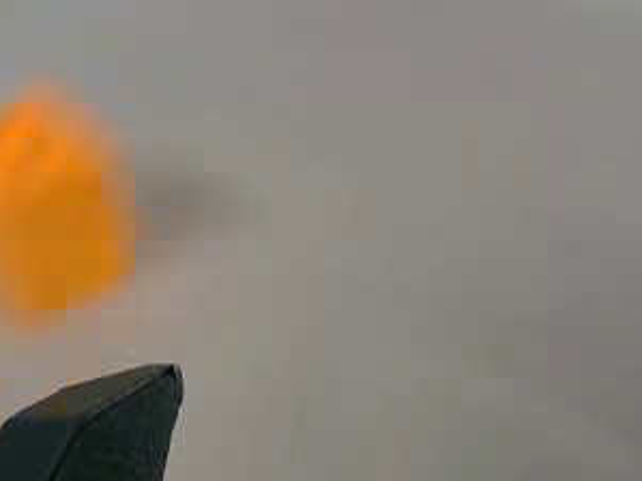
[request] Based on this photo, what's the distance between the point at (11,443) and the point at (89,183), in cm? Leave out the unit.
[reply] 13.8
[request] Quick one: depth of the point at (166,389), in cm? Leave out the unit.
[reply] 10.0
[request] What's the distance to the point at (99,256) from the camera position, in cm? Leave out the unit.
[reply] 21.2
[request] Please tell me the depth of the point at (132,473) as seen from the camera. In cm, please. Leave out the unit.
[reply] 8.6
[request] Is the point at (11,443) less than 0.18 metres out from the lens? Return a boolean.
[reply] True
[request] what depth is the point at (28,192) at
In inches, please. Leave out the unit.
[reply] 7.8
